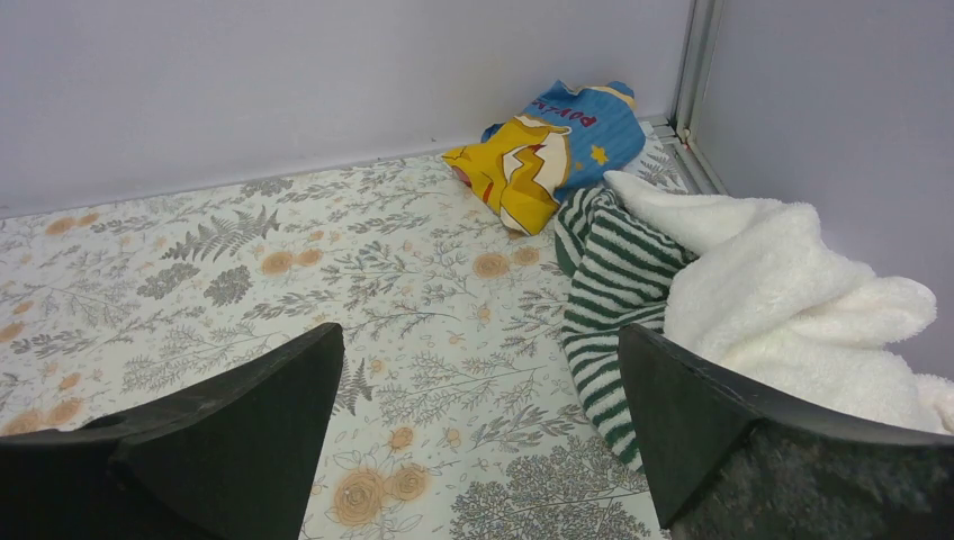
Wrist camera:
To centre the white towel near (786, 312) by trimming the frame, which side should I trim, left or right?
left
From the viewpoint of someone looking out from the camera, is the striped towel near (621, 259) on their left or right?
right
